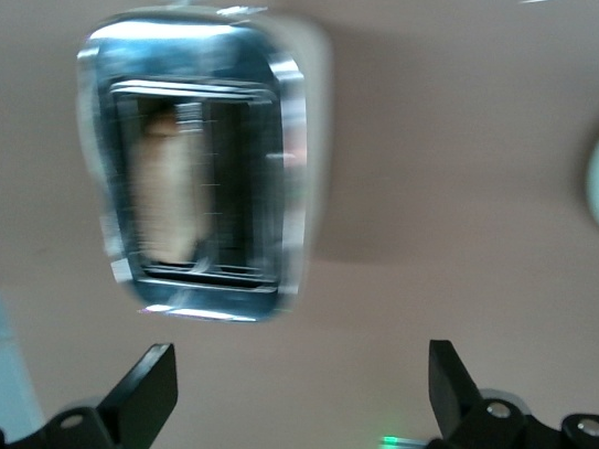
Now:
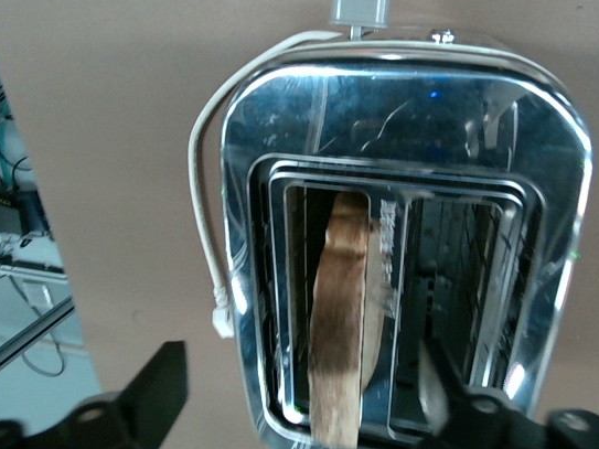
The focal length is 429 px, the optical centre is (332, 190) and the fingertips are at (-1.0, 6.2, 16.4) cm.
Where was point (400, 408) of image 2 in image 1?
[228, 261]
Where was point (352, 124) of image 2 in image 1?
[157, 55]
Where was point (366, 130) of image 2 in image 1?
[165, 59]
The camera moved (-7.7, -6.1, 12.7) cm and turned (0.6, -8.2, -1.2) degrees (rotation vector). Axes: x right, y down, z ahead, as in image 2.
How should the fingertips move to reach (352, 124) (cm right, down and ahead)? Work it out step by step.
Match in image 1: (157, 55)
Lens distortion: small
With the camera's turn undone = (157, 55) rotated by (-0.6, 8.2, 1.2) degrees = (228, 63)
Parallax in x = 228 - 352 = -124 px
Pixels from centre = 228 - 332 = -104 px
Depth = (focal length * move right - pixels from centre * move ahead) / parallax = (429 * (-7.7) - (-104) * 12.7) / (-124) = (-3303.3 - (-1320.8)) / (-124) = -1982.5 / (-124) = 16.0 cm
Right of the camera = (x - centre x) * depth / focal length = (352 - 332) * 16.0 / 429 = 0.7 cm
Down from the camera = (y - centre y) * depth / focal length = (124 - 190) * 16.0 / 429 = -2.5 cm
From the fingertips = (right, down, depth) - fingertips = (0.7, -2.5, 16.0) - (-1.0, 6.2, 16.4) = (1.7, -8.7, -0.4) cm
If I closed now, would that point be between the fingertips? no
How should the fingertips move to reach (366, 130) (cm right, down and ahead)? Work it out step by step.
Match in image 1: (165, 59)
Lens distortion: small
With the camera's turn undone = (165, 59) rotated by (-0.6, 8.2, 1.2) degrees = (235, 67)
Parallax in x = 235 - 366 = -131 px
Pixels from centre = 235 - 332 = -97 px
Depth = (focal length * move right - pixels from centre * move ahead) / parallax = (429 * (-7.7) - (-97) * 12.7) / (-131) = (-3303.3 - (-1231.9)) / (-131) = -2071.4 / (-131) = 15.8 cm
Right of the camera = (x - centre x) * depth / focal length = (366 - 332) * 15.8 / 429 = 1.3 cm
Down from the camera = (y - centre y) * depth / focal length = (130 - 190) * 15.8 / 429 = -2.2 cm
From the fingertips = (right, down, depth) - fingertips = (1.3, -2.2, 15.8) - (-1.0, 6.2, 16.4) = (2.3, -8.4, -0.6) cm
If I closed now, would that point be between the fingertips? no
